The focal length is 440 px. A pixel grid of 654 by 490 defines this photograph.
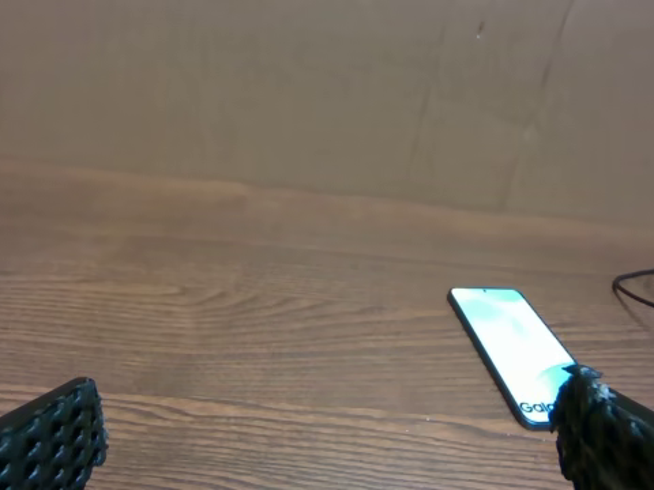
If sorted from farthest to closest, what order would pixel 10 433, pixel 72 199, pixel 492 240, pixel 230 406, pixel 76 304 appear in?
pixel 492 240 → pixel 72 199 → pixel 76 304 → pixel 230 406 → pixel 10 433

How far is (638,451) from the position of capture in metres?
0.067

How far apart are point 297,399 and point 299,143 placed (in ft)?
1.243

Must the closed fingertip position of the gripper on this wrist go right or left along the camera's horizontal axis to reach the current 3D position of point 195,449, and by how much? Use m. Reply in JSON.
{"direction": "left", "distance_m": 0.076}

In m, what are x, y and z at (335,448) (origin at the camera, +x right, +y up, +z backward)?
(0.005, -0.127, -0.276)

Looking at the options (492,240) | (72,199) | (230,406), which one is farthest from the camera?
(492,240)

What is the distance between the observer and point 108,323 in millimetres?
343

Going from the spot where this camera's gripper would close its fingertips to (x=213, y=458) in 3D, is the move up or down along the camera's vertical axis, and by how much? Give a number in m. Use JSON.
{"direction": "down", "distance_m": 0.092}

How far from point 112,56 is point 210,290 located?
13.54 inches

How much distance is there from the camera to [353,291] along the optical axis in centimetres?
42.5

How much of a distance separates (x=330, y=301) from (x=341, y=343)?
56 mm

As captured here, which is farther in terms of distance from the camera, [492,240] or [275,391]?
[492,240]

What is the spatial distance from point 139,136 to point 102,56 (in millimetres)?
103

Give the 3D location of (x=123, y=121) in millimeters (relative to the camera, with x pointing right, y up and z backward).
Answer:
(-267, 161, -571)

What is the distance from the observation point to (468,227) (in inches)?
22.89

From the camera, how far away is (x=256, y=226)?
20.17 inches

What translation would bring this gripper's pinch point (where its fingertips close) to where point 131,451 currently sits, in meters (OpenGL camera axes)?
(-0.112, -0.087, -0.161)

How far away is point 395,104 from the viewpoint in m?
0.574

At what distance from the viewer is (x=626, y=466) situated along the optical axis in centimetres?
6.9

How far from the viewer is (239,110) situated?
571 millimetres

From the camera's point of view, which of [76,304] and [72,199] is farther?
[72,199]

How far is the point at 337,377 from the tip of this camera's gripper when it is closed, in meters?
0.240

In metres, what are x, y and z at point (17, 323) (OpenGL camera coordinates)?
(-0.237, -0.060, -0.330)

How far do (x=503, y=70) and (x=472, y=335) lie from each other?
359 millimetres

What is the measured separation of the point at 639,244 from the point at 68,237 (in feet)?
2.323

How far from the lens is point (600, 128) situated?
59.9 centimetres

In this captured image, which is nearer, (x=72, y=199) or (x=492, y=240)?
(x=72, y=199)
